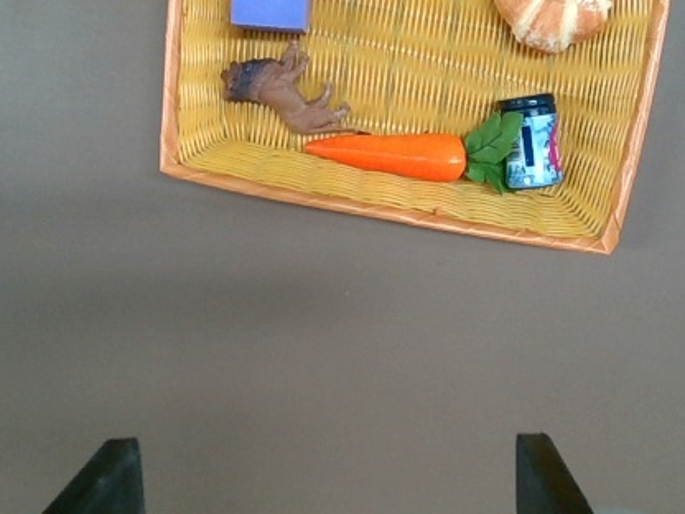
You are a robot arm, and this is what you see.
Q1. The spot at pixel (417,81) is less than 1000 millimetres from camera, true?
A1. Yep.

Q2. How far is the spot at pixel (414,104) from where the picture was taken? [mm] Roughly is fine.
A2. Looks like 568 millimetres.

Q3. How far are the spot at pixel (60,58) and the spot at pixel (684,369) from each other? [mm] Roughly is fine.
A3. Approximately 658 millimetres.

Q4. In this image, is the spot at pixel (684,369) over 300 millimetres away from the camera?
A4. Yep.

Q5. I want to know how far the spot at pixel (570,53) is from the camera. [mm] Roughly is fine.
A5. About 540 millimetres from the camera.

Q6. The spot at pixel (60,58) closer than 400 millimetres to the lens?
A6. Nope.

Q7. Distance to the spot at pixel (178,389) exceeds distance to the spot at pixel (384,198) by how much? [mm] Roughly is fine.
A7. That's about 103 millimetres.

